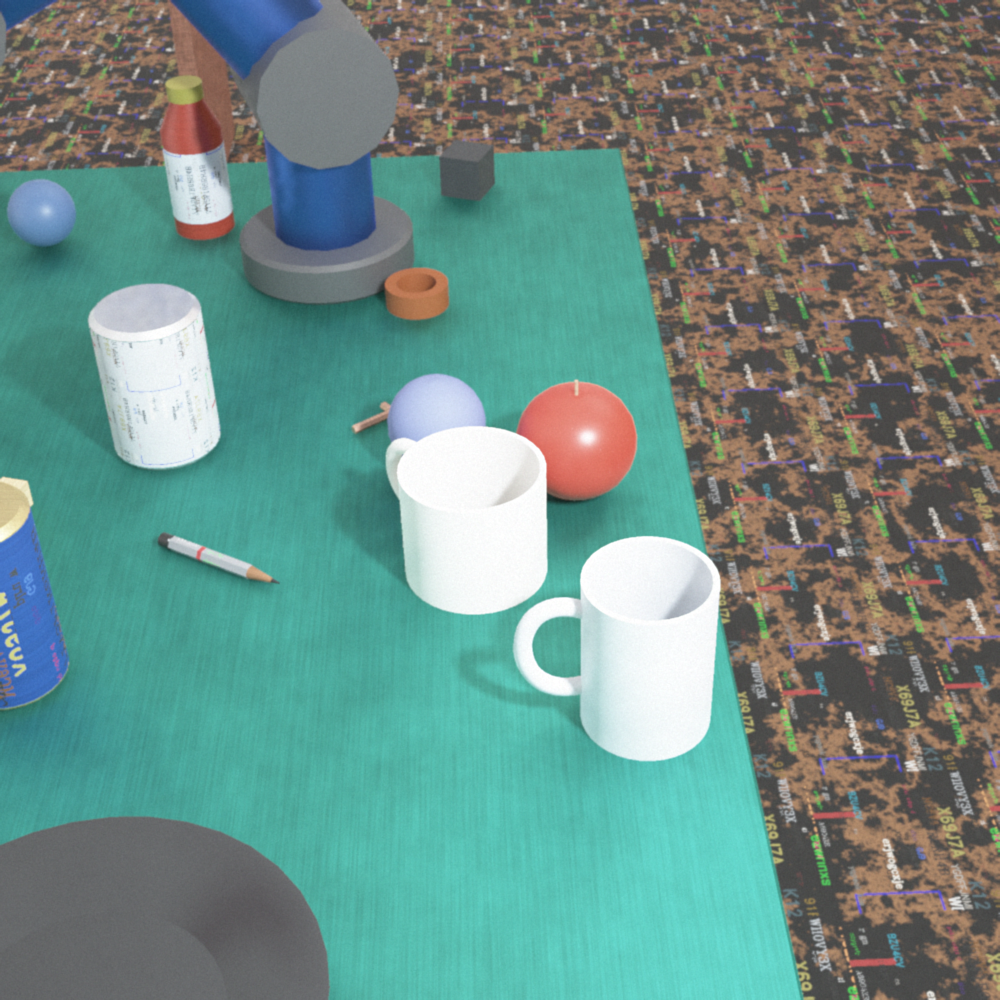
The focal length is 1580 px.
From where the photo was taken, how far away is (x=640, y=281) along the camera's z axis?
1.291 m

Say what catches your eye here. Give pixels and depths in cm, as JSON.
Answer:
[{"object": "bottle", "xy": [195, 162], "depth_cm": 133.0}]

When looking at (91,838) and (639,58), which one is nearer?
(91,838)

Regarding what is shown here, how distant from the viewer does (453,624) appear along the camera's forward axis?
95.5cm

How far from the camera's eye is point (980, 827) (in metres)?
1.928

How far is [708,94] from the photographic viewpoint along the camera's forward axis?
377.9 cm

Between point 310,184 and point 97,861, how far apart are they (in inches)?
24.42

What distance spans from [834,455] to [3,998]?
2006 millimetres

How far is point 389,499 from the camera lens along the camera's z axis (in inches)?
41.70

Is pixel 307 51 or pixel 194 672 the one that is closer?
pixel 194 672

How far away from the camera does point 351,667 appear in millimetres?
927

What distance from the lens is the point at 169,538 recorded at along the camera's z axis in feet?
3.334

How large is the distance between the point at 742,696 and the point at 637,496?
1.126m

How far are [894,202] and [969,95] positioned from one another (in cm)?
62.3

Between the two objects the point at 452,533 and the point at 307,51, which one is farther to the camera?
the point at 307,51

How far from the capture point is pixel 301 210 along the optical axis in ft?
4.116

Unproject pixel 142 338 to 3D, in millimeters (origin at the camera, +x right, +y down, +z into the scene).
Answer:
(-233, -105, 1028)

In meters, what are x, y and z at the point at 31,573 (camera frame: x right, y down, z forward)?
(-0.258, 0.041, 0.869)
